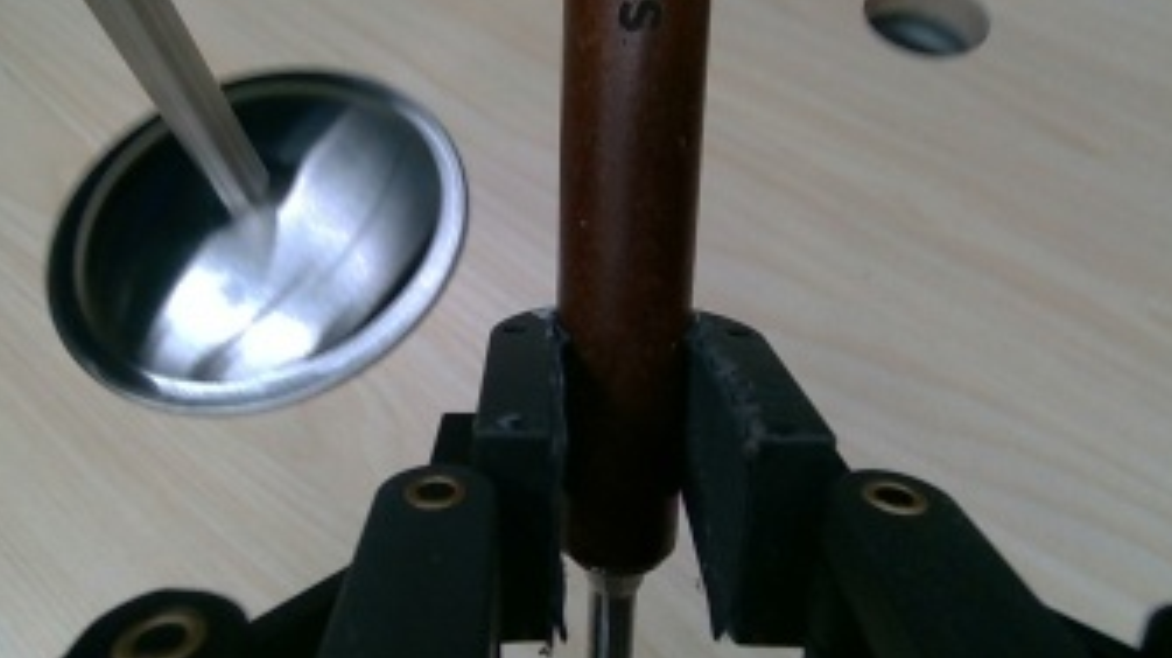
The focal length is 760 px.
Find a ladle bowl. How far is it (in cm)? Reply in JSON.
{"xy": [208, 341], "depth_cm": 24.9}
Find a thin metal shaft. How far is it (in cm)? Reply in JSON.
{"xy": [613, 586], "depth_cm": 10.1}
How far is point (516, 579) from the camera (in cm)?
7.7
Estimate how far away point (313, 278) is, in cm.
25.9
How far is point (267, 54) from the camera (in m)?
0.314
